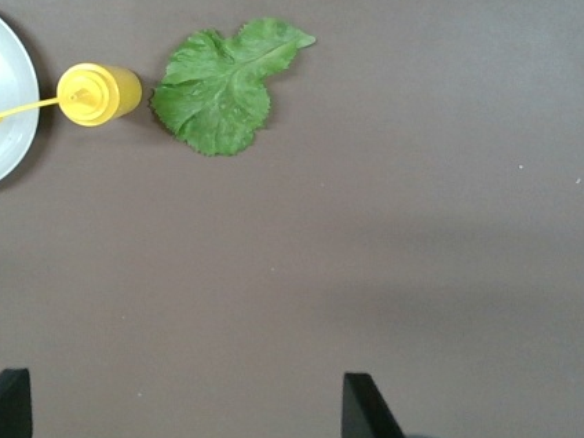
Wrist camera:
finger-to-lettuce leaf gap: 40 cm.
